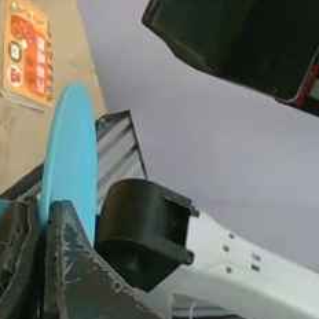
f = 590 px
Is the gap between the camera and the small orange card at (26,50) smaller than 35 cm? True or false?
false

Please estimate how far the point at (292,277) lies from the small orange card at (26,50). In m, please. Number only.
0.330

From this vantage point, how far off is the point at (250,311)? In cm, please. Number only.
52.3

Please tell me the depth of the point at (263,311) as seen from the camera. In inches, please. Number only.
20.6

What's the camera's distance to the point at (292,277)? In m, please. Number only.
0.538

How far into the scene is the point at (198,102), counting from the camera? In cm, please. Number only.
77.7

